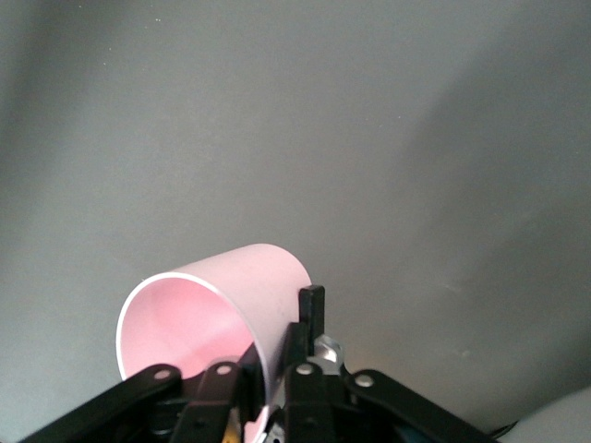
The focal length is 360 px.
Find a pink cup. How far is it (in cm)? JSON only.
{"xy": [198, 314], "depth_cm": 19.5}
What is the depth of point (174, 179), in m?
0.571
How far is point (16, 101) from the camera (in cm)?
54.5
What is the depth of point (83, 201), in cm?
60.6
